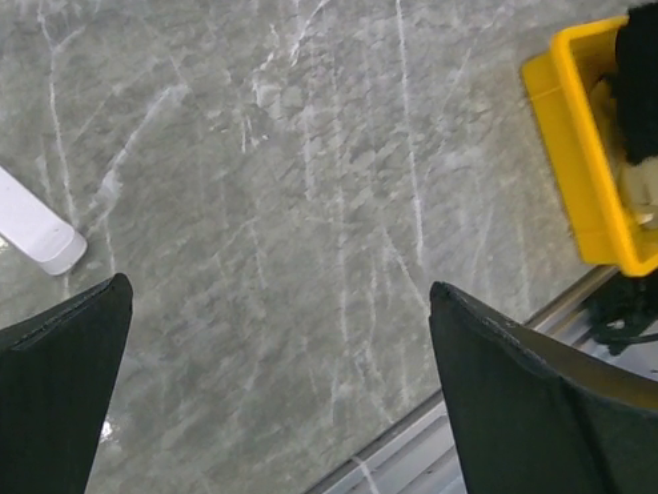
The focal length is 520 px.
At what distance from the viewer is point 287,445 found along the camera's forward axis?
0.391 m

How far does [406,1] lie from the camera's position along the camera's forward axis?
1.580 ft

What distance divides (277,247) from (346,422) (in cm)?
15.0

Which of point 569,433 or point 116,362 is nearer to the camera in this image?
point 569,433

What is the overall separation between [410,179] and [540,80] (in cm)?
18.4

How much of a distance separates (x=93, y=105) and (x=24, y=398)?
0.970 feet

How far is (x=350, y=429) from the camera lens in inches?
16.45

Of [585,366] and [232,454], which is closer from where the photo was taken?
[585,366]

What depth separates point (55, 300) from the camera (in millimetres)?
320

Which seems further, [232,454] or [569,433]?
[232,454]

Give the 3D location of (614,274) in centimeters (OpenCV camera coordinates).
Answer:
(31.2, 3.0, 58.6)

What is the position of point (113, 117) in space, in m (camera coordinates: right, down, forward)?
(-0.147, -0.088, 0.345)

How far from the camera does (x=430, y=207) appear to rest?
47.5 centimetres

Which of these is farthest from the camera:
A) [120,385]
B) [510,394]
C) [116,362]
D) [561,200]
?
[561,200]

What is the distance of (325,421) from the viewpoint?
408mm

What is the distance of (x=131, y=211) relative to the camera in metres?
0.347

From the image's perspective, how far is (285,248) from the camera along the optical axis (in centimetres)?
40.2

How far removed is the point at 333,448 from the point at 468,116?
1.068 ft

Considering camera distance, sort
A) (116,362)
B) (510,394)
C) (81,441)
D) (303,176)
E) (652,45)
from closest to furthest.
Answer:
(510,394) < (81,441) < (116,362) < (303,176) < (652,45)

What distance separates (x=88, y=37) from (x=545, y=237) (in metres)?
0.456

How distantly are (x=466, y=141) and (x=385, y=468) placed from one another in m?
0.302

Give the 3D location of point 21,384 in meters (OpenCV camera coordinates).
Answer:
(-0.055, 0.025, 0.091)

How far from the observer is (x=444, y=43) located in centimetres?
50.0
